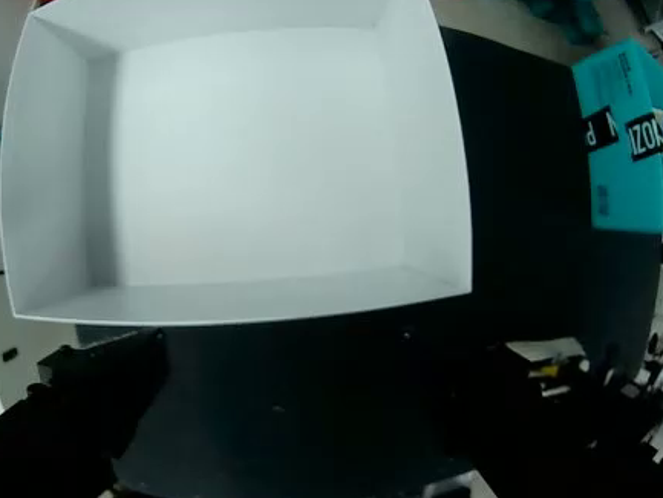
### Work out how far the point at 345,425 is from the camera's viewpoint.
37.7 cm

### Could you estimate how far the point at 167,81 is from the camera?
30.0 cm

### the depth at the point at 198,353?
33.8 cm

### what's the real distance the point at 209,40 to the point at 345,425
50.5 cm

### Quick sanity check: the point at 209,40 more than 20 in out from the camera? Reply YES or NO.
NO

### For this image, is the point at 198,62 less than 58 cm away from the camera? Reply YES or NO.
YES

